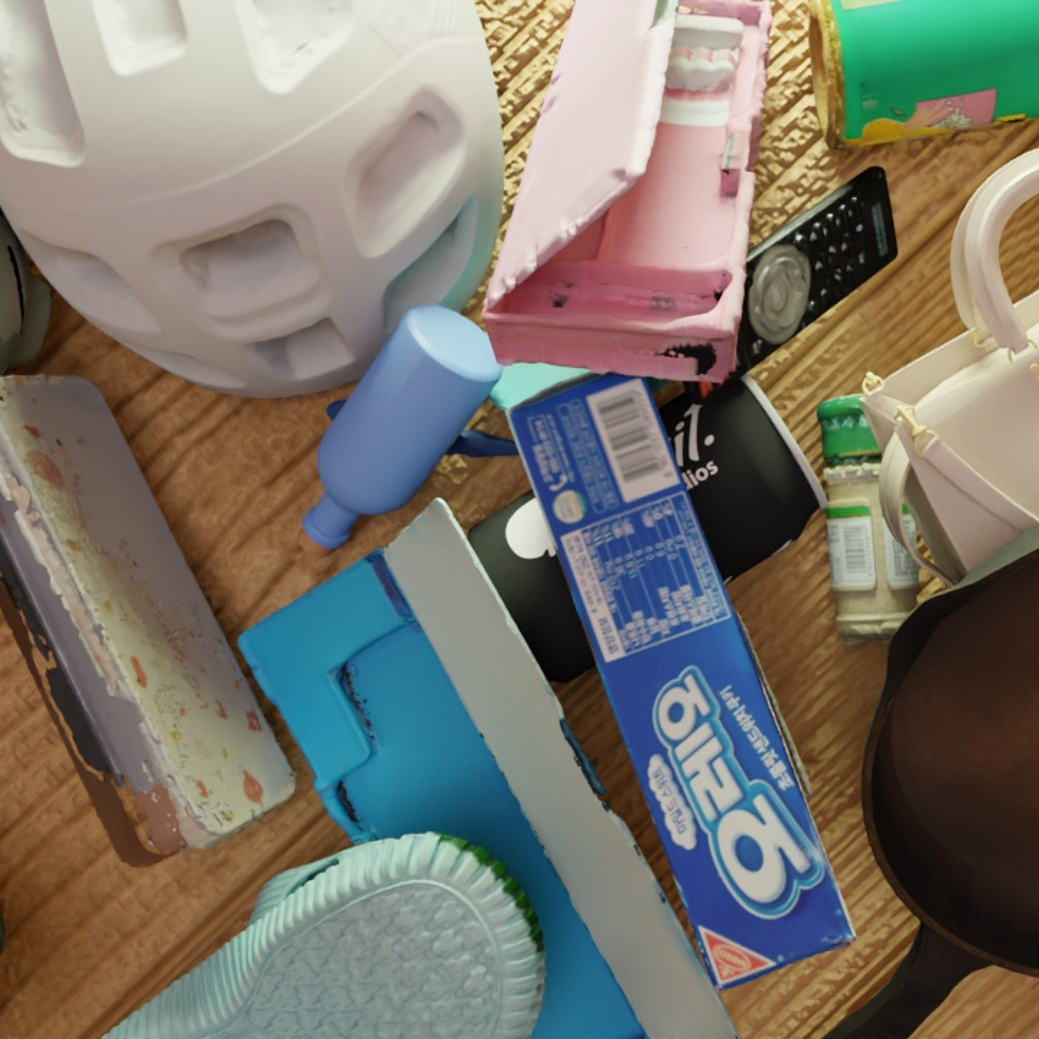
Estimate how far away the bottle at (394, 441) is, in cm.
58.5
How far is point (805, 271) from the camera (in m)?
0.552
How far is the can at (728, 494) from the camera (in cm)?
57.5
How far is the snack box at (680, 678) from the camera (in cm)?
50.1
